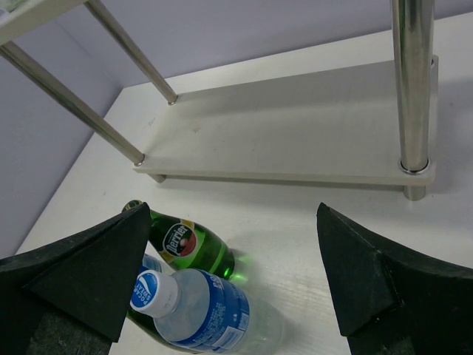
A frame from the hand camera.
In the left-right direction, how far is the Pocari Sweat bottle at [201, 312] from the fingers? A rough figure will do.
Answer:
3 centimetres left.
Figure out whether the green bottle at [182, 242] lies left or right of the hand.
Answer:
Left.
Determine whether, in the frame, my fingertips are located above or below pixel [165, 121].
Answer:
Below.
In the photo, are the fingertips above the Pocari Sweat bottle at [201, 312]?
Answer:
Yes.
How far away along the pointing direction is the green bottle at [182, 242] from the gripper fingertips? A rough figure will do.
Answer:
About 8 centimetres.
